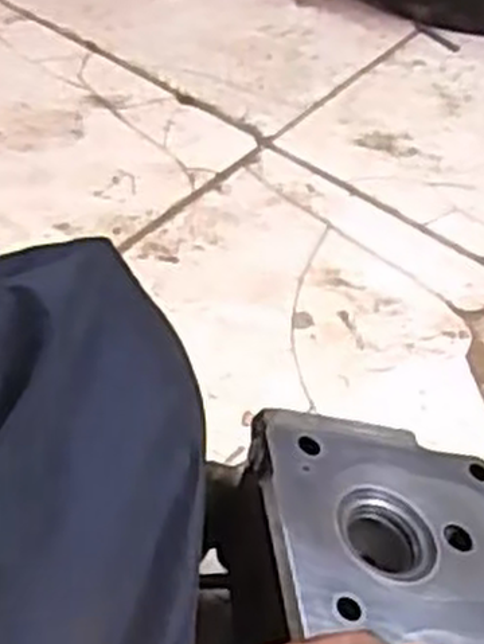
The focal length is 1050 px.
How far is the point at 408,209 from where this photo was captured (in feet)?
2.748

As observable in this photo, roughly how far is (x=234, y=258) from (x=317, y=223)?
0.077m

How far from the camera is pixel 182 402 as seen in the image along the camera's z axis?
449mm

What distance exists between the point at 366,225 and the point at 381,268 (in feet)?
0.167

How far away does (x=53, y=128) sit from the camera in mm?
889

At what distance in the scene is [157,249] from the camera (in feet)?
2.616

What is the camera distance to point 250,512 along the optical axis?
1.651ft

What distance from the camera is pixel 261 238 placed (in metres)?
0.812

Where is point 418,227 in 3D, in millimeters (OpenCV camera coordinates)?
(140, -74, 823)

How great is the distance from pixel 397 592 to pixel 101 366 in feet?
0.525

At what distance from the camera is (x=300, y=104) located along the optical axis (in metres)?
0.919

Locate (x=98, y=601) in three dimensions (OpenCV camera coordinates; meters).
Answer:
(-0.054, 0.106, 0.401)

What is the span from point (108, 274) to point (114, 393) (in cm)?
5.3

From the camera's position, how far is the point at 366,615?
0.434 meters

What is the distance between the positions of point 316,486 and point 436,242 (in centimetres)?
37.7

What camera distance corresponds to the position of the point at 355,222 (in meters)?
0.823

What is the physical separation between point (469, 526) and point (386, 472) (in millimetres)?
46

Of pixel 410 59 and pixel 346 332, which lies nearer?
pixel 346 332

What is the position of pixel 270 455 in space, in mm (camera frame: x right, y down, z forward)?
(14, 61, 483)
